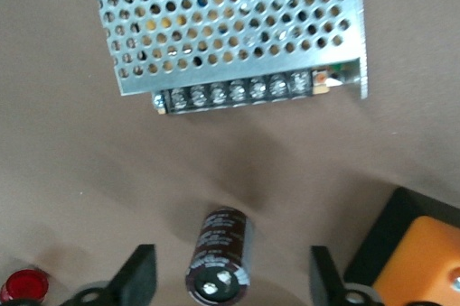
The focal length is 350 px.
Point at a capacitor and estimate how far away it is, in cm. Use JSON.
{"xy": [221, 257], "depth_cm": 15.4}
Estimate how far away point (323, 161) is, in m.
0.187
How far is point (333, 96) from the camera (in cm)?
17.5
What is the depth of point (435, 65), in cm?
16.9
